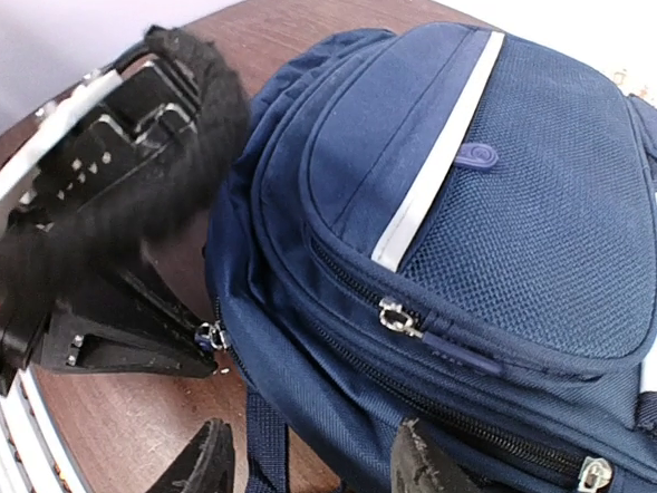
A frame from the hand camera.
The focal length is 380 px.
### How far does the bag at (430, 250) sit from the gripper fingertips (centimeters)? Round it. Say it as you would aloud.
seven centimetres

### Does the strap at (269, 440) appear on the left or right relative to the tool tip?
left

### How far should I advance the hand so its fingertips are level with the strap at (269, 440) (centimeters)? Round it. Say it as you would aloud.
seven centimetres

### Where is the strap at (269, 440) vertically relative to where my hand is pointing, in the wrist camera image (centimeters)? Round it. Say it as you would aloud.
ten centimetres down

